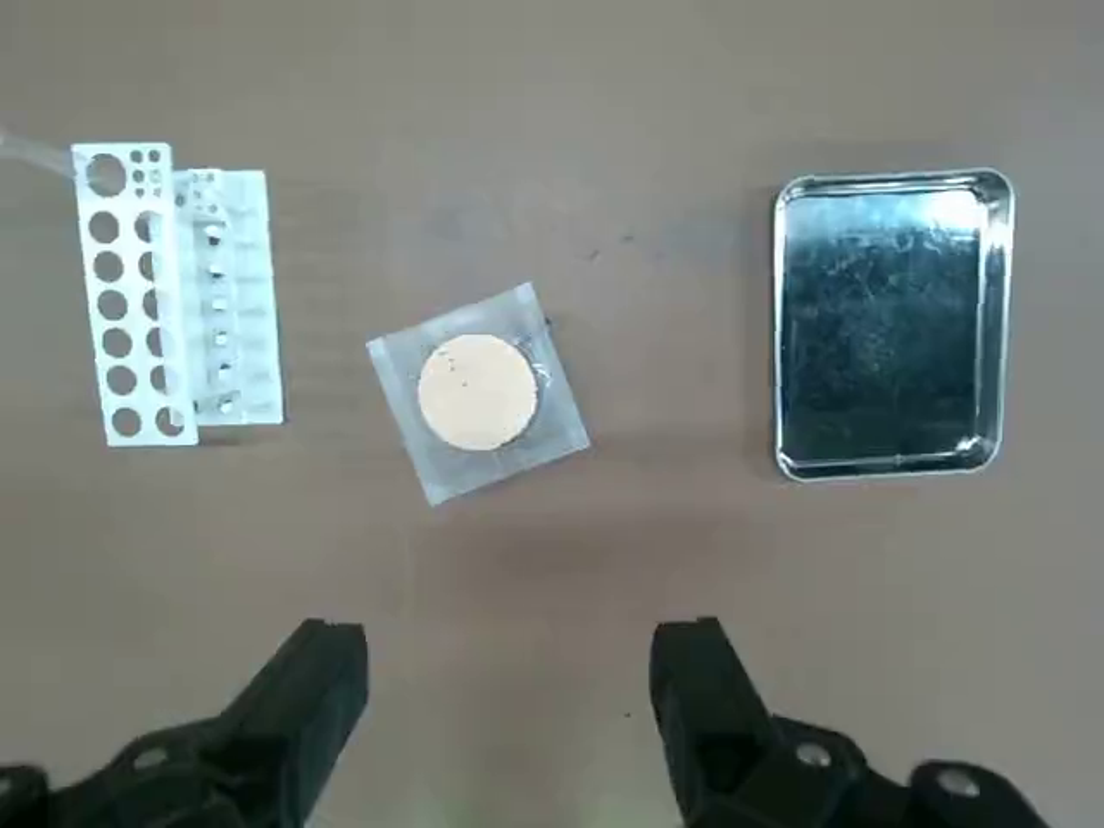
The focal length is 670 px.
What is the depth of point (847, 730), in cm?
65.8
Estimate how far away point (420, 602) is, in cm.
63.1
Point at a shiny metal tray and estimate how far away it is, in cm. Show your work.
Pixel: (890, 263)
Endpoints: (894, 175), (894, 473)
Size in the image = 473 - 175 = 298 px
True size ≈ 26.4 cm
Depth = focal length * true size / size in the image = 670 * 26.4 / 298 = 59.4 cm
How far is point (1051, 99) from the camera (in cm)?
56.4
